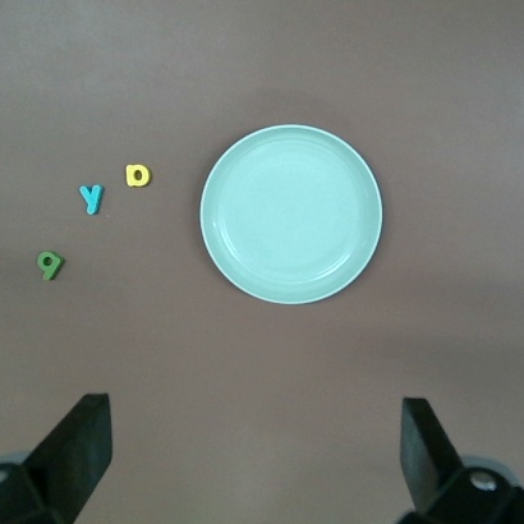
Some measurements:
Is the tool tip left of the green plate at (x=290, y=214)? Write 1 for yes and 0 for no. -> 1
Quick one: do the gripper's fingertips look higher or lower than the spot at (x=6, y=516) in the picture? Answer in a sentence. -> In the picture, the gripper's fingertips appear higher than the spot at (x=6, y=516).
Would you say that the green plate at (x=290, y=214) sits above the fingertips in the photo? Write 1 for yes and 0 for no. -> 1.
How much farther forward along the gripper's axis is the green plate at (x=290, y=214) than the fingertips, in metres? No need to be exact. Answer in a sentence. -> The forward distance from the fingertips along the tool axis to the green plate at (x=290, y=214) is 0.40 m.
